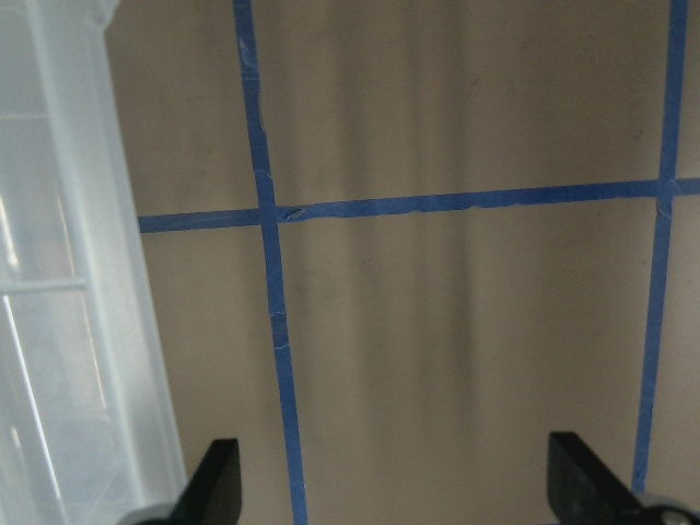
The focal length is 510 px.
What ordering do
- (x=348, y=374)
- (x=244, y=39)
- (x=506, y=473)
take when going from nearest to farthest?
(x=244, y=39), (x=348, y=374), (x=506, y=473)

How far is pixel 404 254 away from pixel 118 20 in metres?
0.21

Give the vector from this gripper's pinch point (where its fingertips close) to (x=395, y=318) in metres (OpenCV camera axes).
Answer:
(0.015, -0.022, 0.162)

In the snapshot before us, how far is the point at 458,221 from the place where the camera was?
307mm

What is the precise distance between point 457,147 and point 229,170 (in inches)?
5.25

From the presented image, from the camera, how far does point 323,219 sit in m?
0.30

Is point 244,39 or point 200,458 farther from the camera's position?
point 200,458

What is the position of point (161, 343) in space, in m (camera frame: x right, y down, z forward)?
(-0.121, 0.052, 0.323)

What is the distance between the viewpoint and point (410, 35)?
0.918ft

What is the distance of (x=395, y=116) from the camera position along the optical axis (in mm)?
290

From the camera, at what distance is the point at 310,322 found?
0.32 metres

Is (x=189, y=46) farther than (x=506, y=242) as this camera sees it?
No

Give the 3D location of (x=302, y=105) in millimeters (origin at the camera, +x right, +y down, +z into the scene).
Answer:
(-28, -89, 288)

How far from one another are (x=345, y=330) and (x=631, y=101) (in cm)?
21.6

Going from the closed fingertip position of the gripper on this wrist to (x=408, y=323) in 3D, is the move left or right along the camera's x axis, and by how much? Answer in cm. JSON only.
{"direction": "right", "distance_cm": 2.4}

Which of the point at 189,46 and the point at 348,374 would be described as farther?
the point at 348,374

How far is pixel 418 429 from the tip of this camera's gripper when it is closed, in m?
0.19

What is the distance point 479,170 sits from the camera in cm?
29.9

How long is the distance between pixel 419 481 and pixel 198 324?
18.6 cm

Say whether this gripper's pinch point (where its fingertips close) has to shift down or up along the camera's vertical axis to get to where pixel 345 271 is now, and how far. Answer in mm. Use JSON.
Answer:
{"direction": "up", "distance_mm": 52}

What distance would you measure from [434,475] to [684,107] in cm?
27.9

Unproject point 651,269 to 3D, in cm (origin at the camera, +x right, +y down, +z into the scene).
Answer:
(18.7, 0.4, 31.7)

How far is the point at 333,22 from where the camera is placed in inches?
10.91

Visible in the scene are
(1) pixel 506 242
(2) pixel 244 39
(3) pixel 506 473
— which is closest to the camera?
(2) pixel 244 39

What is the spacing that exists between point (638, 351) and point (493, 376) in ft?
0.31

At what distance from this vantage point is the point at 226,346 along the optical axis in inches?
12.75

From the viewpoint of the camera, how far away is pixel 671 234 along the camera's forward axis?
12.25 inches
